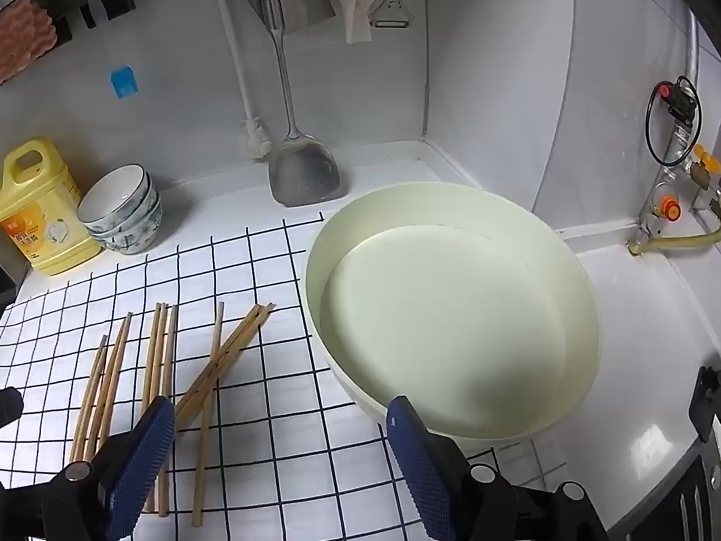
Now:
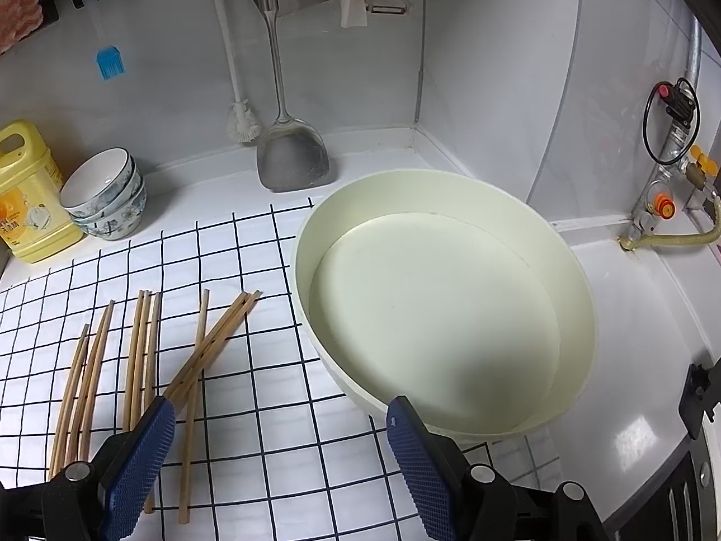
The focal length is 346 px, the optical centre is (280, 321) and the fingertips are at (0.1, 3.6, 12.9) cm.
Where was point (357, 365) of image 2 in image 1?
[365, 373]
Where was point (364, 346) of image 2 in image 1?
[373, 355]
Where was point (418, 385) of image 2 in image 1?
[426, 393]
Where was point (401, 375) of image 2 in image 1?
[410, 383]
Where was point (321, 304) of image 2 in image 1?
[331, 315]
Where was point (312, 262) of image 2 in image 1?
[323, 274]
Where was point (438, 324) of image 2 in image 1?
[446, 333]
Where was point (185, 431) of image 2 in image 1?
[200, 437]
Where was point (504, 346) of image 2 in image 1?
[512, 353]
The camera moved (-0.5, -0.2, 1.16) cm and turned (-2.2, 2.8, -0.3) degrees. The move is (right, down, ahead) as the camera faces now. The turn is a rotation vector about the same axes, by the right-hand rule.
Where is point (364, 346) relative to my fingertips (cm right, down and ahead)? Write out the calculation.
In image 1: (373, 355)
Lens distortion: small
Without the rotation = (373, 355) rotated by (2.2, -2.8, 0.3) degrees = (355, 342)
Shift in x = 355 − 364 = -9 px, too small to triangulate
Estimated depth ≈ 29.3 cm
Right of the camera ≈ 7.3 cm
Down from the camera ≈ 2.1 cm
Offset = (right, down, depth) − fingertips = (7.3, 2.1, 29.3) − (0.1, 3.6, 12.9) = (7.2, -1.5, 16.4) cm
Would closing now pinch that exact spot? no
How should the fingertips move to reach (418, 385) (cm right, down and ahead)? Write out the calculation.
In image 1: (426, 393)
Lens distortion: too large to triangulate
Estimated depth ≈ 26.8 cm
Right of the camera ≈ 11.5 cm
Down from the camera ≈ 5.3 cm
Offset = (right, down, depth) − fingertips = (11.5, 5.3, 26.8) − (0.1, 3.6, 12.9) = (11.4, 1.7, 13.9) cm
Would closing now pinch that exact spot? no
